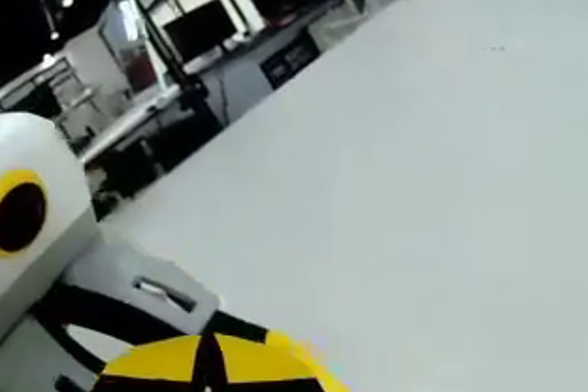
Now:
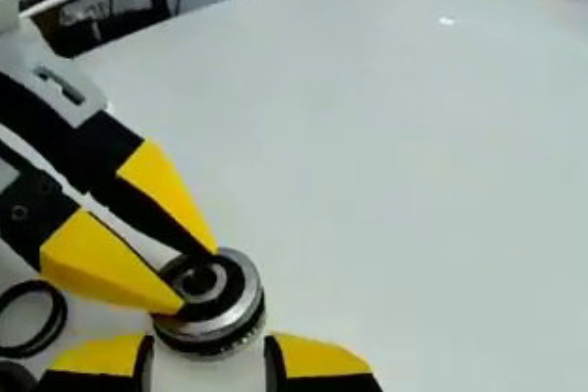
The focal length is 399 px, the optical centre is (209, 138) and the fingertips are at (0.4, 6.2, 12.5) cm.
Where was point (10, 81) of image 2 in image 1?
[110, 300]
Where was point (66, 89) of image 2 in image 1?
[172, 294]
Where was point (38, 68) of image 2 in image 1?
[136, 279]
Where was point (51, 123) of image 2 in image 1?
[162, 331]
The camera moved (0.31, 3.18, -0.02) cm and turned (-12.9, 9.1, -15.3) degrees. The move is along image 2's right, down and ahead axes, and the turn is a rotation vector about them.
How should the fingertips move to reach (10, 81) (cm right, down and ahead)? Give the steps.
In image 1: (110, 300)
Lens distortion: too large to triangulate
Depth by eye ≈ 14.2 cm
Right of the camera ≈ -7.8 cm
Down from the camera ≈ -2.2 cm
Offset = (right, down, depth) - fingertips = (-7.8, -2.2, 14.2) - (0.4, 6.2, 12.5) = (-8.2, -8.4, 1.7) cm
Between the fingers? no
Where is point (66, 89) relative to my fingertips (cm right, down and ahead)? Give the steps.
In image 1: (172, 294)
Lens distortion: too large to triangulate
Depth by eye ≈ 15.3 cm
Right of the camera ≈ -5.7 cm
Down from the camera ≈ -2.0 cm
Offset = (right, down, depth) - fingertips = (-5.7, -2.0, 15.3) - (0.4, 6.2, 12.5) = (-6.1, -8.2, 2.8) cm
Between the fingers? no
